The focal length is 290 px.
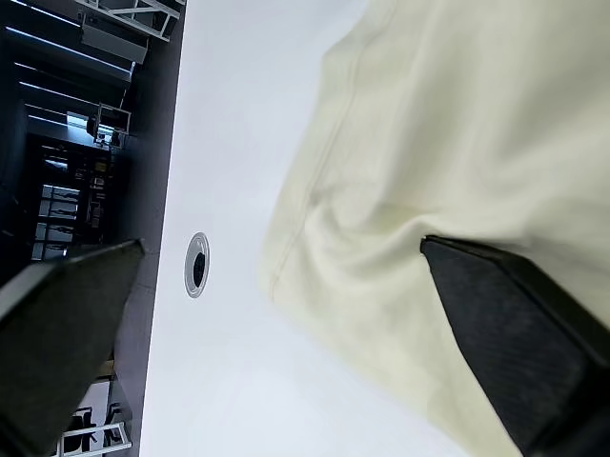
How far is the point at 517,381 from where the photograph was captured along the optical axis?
0.060 metres

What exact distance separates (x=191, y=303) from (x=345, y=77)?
282 millimetres

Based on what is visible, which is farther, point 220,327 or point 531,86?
point 220,327

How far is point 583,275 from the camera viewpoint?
0.065 metres

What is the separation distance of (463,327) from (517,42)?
8.2 centimetres

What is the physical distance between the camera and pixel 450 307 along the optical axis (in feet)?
0.268

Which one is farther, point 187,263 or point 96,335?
point 187,263

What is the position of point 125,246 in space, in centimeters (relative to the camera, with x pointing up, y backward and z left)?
(-0.1, -8.3, 5.1)

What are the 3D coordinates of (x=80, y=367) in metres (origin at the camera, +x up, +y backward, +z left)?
(-0.029, -0.065, 0.050)

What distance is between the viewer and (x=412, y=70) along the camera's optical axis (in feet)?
0.362

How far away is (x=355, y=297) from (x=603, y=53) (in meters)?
0.102

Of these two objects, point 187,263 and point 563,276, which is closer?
point 563,276

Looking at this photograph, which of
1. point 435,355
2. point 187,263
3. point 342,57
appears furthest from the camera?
point 187,263

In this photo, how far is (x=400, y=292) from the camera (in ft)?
0.343

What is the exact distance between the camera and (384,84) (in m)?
0.124

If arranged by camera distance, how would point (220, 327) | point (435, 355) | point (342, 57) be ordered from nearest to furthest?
point (435, 355) → point (342, 57) → point (220, 327)

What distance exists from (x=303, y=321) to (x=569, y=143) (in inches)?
4.93

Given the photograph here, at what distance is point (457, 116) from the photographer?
0.095 meters

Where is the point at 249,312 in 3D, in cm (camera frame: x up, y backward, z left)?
(-5.3, -21.2, 4.0)

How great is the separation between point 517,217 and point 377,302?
0.055m

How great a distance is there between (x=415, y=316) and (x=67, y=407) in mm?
97

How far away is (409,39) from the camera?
11.5 cm

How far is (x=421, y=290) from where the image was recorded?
0.321 feet
